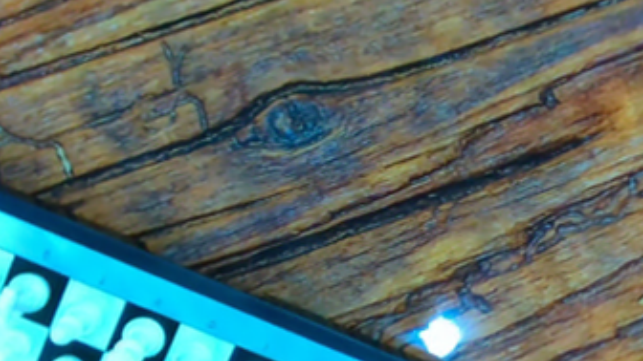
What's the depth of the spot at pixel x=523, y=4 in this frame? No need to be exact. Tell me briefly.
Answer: That's 0.34 m.
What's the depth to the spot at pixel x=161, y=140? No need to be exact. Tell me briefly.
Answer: About 0.36 m from the camera.
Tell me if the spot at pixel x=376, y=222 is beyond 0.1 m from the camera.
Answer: yes
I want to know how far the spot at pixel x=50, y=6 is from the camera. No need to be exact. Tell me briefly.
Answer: Roughly 0.36 m.
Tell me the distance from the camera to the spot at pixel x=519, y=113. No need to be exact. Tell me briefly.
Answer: It's 0.34 m away.
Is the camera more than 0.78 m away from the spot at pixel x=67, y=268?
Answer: no
